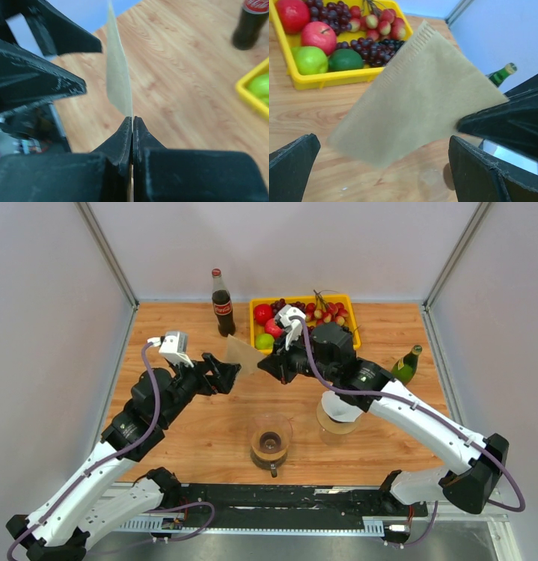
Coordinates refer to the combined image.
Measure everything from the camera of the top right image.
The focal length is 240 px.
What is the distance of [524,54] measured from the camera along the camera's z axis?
806mm

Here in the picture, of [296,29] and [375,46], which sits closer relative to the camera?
[296,29]

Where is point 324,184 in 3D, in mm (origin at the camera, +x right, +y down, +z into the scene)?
(-145, 152, 413)

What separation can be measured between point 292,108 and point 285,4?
22.2 centimetres

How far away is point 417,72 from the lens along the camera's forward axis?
155mm

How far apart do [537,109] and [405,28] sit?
570 millimetres

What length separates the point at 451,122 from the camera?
0.191 m

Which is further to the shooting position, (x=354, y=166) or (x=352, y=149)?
(x=354, y=166)

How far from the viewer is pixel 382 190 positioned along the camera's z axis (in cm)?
46.7

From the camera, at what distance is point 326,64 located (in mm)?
482

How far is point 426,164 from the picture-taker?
558 mm

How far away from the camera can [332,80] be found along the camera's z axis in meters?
0.499

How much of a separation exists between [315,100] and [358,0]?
32.0cm

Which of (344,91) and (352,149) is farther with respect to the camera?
(344,91)

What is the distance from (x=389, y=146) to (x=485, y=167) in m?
0.098

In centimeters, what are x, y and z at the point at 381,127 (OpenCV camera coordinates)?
(-1.7, 2.0, 17.5)

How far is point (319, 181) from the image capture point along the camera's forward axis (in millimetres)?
410

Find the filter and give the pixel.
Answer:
(414, 99)
